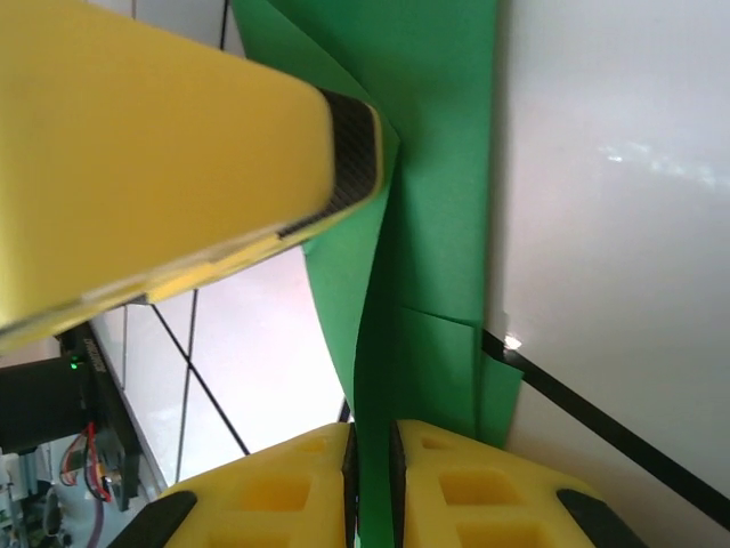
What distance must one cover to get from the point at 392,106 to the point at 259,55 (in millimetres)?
47

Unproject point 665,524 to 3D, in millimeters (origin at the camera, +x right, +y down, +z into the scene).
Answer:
(44, 36, 66)

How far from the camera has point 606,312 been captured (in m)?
0.069

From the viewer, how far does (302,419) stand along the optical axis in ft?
0.452

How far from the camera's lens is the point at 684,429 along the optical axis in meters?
0.063

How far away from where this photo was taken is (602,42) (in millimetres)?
65

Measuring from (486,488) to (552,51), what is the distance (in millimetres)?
70

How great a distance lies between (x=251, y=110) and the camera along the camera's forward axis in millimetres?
50

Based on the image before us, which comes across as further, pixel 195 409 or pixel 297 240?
pixel 195 409

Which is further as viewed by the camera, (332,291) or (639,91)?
(332,291)

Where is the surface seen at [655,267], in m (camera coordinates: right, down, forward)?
(0.041, -0.002, 0.063)

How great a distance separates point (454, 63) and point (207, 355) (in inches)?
6.10

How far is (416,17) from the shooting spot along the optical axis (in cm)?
8.4

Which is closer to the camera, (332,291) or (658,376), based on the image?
(658,376)

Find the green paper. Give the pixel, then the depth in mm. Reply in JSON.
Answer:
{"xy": [439, 171], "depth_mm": 84}

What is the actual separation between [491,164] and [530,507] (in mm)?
55

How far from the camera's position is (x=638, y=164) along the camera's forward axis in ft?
0.209

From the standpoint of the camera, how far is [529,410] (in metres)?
0.080
